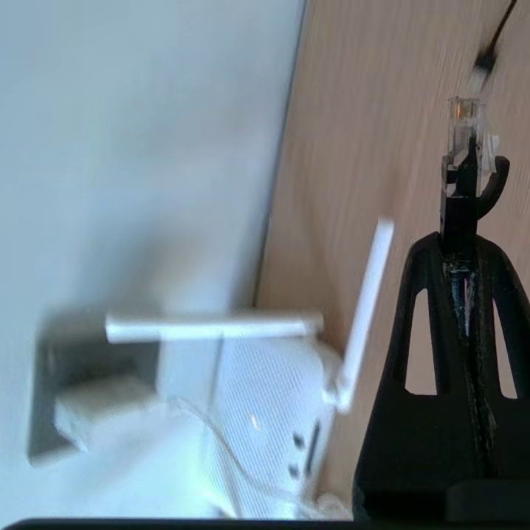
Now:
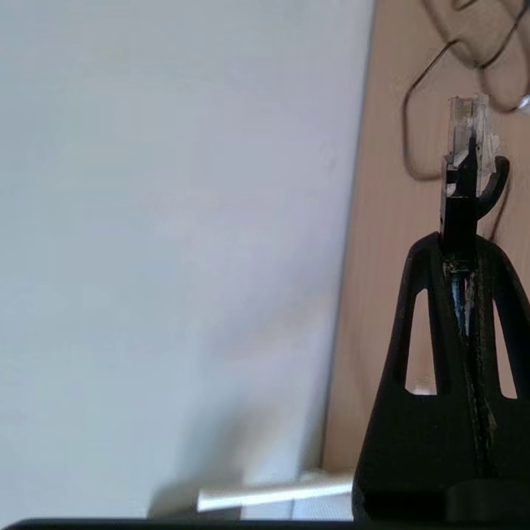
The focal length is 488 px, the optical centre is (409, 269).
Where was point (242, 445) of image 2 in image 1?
[161, 273]
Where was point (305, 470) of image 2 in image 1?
[237, 307]
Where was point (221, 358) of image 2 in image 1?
[132, 160]
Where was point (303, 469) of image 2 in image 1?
[234, 305]
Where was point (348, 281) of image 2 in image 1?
[298, 93]
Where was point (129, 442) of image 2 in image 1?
[4, 249]
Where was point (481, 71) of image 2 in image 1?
out of view
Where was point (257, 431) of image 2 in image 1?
[180, 259]
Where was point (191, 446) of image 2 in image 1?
[94, 266]
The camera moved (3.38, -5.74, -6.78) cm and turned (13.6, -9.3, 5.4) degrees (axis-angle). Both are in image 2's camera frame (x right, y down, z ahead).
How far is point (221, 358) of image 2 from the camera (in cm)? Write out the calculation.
Same point in image 1: (132, 160)
Lens distortion: small
Without the rotation = (132, 160) rotated by (-13.6, 9.3, -5.4) degrees = (230, 302)
Shift in y = 302 - 358 = -56 px
Pixels from centre = 302 - 269 = 33 px
Depth = (focal length · move down - pixels from centre · move ahead) / shift = (488 · (-5.74) - 33 · (-6.78)) / (-56) = (-2801.12 - (-223.74)) / (-56) = -2577.38 / (-56) = 46.0 cm
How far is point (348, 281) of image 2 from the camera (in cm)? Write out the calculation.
Same point in image 1: (298, 93)
Lens distortion: small
Without the rotation = (298, 93) rotated by (-13.6, 9.3, -5.4) degrees = (373, 225)
Shift in y = 225 - 281 = -56 px
Pixels from centre = 225 - 269 = -44 px
Depth = (focal length · move down - pixels from centre · move ahead) / shift = (488 · (-5.74) - (-44) · (-6.78)) / (-56) = (-2801.12 - 298.32) / (-56) = -3099.44 / (-56) = 55.3 cm
